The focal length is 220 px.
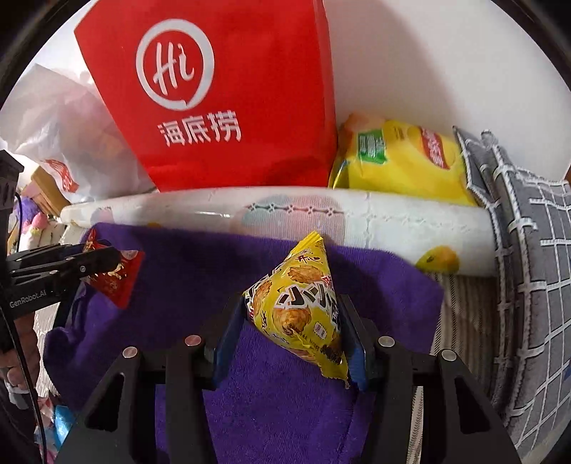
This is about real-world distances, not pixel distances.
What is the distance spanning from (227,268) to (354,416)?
0.139m

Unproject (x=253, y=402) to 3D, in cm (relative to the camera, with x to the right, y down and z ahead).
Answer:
(-2.4, 10.6, 11.7)

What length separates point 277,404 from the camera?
0.115 meters

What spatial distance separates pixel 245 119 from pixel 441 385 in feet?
0.611

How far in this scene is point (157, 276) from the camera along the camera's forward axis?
0.578 feet

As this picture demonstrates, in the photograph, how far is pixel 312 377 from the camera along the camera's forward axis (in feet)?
0.399

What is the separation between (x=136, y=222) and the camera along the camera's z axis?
0.182 metres

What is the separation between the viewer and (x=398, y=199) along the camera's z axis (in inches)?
5.80

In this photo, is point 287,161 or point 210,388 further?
point 287,161

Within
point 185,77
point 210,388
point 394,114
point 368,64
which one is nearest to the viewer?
point 210,388

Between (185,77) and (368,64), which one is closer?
(185,77)

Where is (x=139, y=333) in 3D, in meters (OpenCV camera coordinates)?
(-0.135, 0.081, 0.151)

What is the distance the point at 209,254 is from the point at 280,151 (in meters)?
0.099

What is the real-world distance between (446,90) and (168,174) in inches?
13.52

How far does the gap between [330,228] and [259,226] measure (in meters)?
0.050

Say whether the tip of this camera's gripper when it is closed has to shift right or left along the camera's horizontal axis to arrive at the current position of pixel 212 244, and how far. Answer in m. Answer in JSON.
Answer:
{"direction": "left", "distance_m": 0.061}

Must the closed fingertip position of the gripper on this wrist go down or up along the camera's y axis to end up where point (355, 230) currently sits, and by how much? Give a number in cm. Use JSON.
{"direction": "up", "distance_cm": 4.5}

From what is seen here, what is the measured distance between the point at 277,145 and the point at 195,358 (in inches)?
5.89

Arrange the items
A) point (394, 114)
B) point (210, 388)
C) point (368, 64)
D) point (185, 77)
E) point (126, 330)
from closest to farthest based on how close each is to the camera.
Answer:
point (210, 388), point (185, 77), point (126, 330), point (368, 64), point (394, 114)

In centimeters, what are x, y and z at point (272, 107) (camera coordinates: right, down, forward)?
(-1.2, -9.3, 13.1)

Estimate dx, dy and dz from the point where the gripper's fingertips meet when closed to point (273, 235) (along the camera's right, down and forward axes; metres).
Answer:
(-0.013, -0.042, 0.022)

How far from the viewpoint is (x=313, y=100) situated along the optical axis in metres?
0.120

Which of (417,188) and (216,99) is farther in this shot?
(417,188)

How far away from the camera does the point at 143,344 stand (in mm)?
145

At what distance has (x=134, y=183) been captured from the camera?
0.808 feet

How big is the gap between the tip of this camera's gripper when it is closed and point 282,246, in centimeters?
4.0

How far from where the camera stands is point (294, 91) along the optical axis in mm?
116
